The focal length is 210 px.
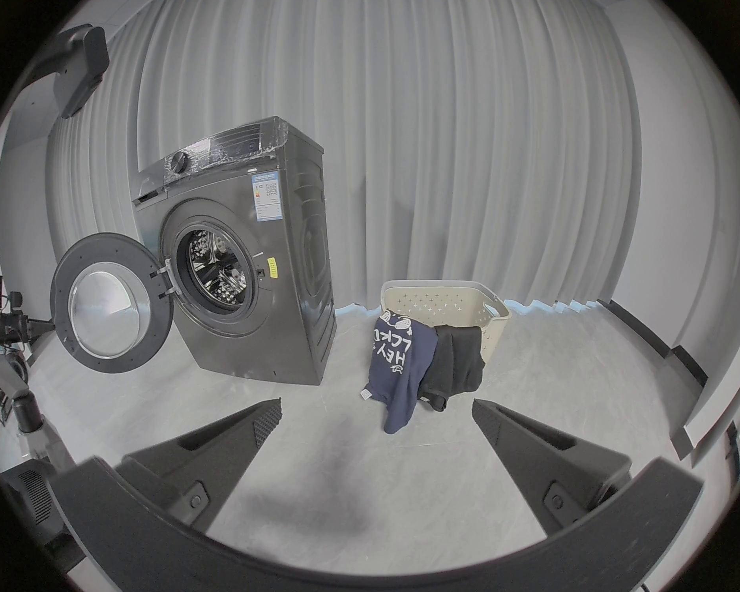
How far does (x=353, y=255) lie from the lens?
1093mm

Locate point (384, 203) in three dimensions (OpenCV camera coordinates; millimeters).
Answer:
(68, -450, 947)

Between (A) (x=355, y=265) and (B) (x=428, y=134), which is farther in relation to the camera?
(A) (x=355, y=265)

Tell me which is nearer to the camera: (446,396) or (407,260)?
(446,396)

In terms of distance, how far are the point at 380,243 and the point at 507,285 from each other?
31.43 inches

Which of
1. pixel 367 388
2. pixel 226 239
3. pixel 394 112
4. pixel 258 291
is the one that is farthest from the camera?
pixel 394 112

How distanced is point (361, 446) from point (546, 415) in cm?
67.0

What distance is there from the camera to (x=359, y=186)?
2.968 feet

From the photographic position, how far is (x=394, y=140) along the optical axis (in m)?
0.813

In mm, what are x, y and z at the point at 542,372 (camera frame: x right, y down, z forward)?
(763, 340, 708)

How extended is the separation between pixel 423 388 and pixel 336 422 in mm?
307

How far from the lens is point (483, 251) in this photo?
3.268ft

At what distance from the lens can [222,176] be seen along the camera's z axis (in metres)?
0.382

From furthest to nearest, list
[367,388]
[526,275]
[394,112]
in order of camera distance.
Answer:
[526,275], [394,112], [367,388]

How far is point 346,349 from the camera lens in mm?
920

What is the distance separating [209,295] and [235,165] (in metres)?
0.484

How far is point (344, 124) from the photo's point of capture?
2.576 feet

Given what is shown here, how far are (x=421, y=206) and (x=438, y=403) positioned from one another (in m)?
0.822

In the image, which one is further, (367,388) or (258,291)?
(367,388)

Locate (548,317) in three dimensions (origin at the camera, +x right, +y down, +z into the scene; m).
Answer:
(1.174, 0.139, 1.077)

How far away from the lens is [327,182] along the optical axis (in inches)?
34.22

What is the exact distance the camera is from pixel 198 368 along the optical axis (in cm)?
75.6

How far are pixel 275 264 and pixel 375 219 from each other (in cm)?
61.3
